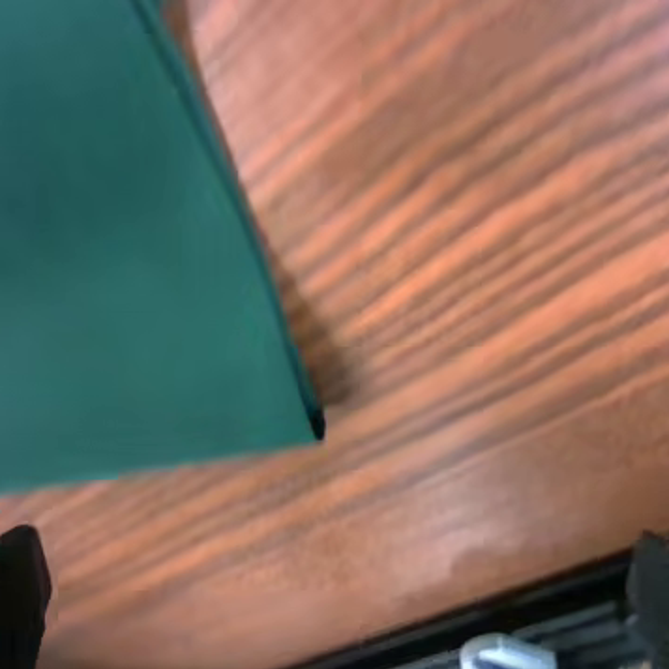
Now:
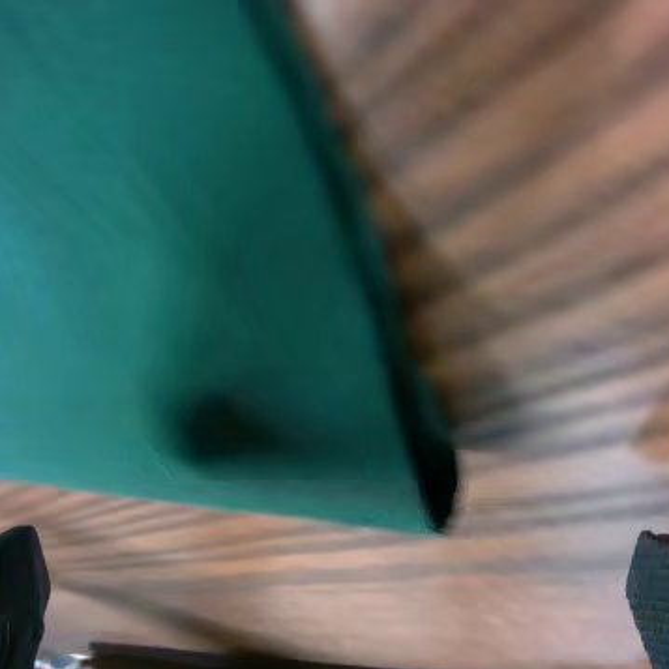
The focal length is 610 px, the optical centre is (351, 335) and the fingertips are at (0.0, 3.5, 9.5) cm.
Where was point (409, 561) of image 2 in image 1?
[294, 520]
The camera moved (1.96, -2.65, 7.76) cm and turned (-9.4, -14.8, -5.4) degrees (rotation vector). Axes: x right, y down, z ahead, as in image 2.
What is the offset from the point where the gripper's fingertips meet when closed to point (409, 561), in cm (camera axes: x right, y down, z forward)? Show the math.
Match in image 1: (294, 520)
Lens distortion: small
Without the rotation = (294, 520) rotated by (9.4, 14.8, 5.4) degrees = (440, 417)
Shift in y = 417 - 561 = -144 px
Pixels from centre = 417 - 335 = 82 px
Depth = (focal length * move down - pixels from centre * move ahead) / shift = (610 * (-2.65) - 82 * 7.76) / (-144) = (-1616.5 - 636.32) / (-144) = -2252.82 / (-144) = 15.6 cm
Right of the camera = (x - centre x) * depth / focal length = (409 - 351) * 15.6 / 610 = 1.5 cm
Down from the camera = (y - centre y) * depth / focal length = (561 - 335) * 15.6 / 610 = 5.8 cm
From the fingertips = (right, down, depth) - fingertips = (1.5, 5.8, 15.6) - (0.0, 3.5, 9.5) = (1.5, 2.3, 6.1) cm
Between the fingers? no
